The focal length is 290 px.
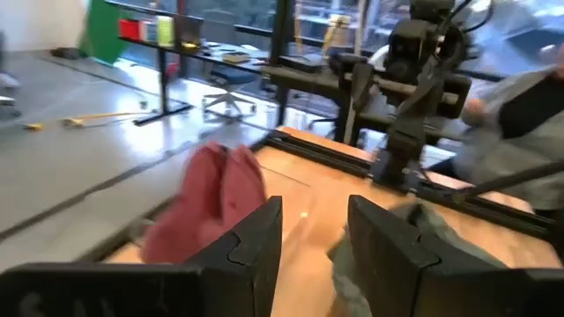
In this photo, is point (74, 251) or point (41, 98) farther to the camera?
point (41, 98)

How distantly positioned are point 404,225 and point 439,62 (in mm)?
420

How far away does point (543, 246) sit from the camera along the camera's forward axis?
61.9 cm

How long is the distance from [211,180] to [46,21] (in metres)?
5.154

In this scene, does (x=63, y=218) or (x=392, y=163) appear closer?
(x=392, y=163)

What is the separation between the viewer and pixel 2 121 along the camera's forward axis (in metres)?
2.530

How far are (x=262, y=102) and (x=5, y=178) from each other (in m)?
2.497

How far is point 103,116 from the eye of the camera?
291.4 cm

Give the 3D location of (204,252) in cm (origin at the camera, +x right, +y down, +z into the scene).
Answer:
(-1.8, 2.1, 6.6)

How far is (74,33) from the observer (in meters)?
4.106

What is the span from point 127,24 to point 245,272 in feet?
9.885

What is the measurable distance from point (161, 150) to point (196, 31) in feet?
3.673

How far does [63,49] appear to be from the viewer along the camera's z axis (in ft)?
13.565

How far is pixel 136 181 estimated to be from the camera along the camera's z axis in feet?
6.833

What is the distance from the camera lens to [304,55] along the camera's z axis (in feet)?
4.168

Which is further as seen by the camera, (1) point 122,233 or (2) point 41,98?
(2) point 41,98

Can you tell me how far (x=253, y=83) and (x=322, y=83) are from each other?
2421mm

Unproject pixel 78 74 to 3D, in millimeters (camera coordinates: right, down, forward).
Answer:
(-2877, -1225, 3945)

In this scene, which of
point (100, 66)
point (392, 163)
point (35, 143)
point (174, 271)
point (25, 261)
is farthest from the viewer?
point (100, 66)

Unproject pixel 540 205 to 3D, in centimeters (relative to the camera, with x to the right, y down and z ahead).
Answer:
(66.3, 11.3, 73.1)

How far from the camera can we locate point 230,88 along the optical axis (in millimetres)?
3445

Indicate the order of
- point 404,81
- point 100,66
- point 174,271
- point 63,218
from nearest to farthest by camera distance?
1. point 174,271
2. point 404,81
3. point 63,218
4. point 100,66

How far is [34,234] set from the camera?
1535 millimetres
